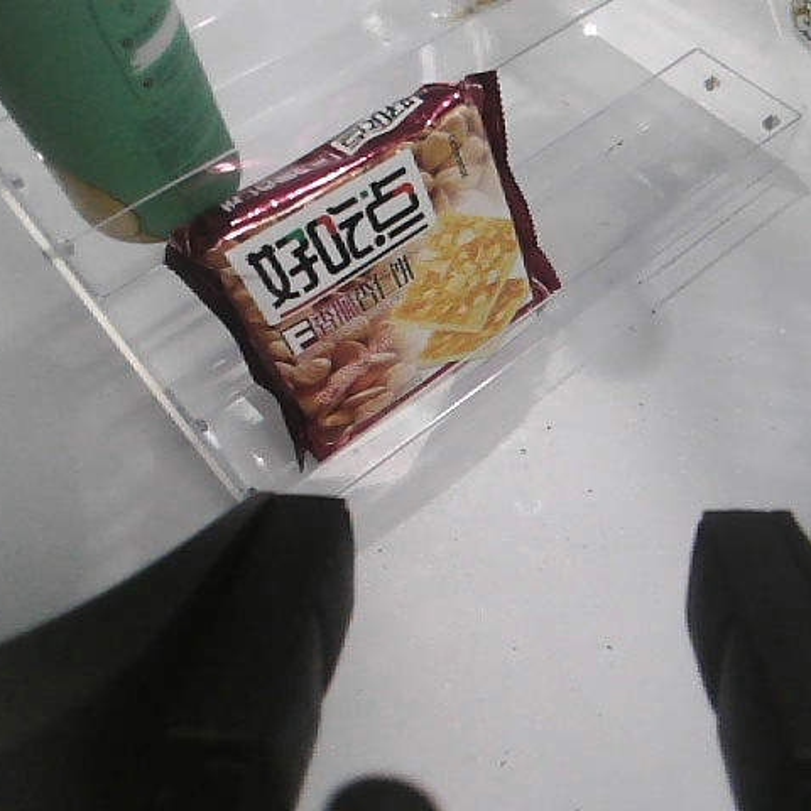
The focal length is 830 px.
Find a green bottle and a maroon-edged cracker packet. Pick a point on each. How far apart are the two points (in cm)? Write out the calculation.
Green bottle: at (108, 102), depth ≈ 27.1 cm
Maroon-edged cracker packet: at (369, 261), depth ≈ 32.6 cm
Offset in the image plane ≈ 8.6 cm
Depth offset = 32.6 - 27.1 = 5.5 cm
Total distance = sqrt(offset in the image plane^2 + depth offset^2) = sqrt(8.6^2 + 5.5^2) = 10.2 cm
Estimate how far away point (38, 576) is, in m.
0.359
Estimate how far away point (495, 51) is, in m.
0.537
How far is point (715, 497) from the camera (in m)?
0.371
